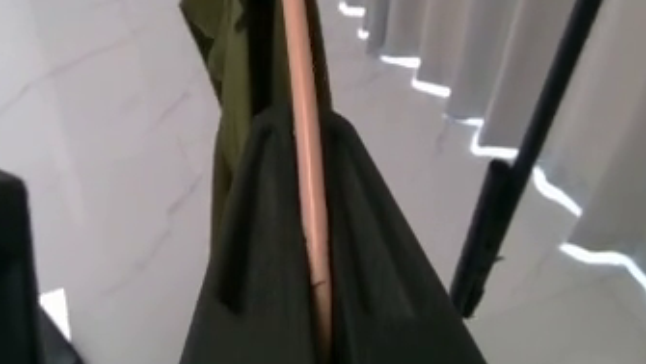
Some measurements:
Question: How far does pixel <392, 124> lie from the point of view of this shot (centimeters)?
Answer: Around 186.5 cm

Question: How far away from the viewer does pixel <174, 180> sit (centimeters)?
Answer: Around 162.9 cm

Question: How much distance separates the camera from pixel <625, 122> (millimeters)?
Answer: Around 1379 mm

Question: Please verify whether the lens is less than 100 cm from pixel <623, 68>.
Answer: No

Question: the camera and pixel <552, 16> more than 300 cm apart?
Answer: No

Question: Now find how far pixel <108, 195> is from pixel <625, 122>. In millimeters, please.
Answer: Around 1217 mm

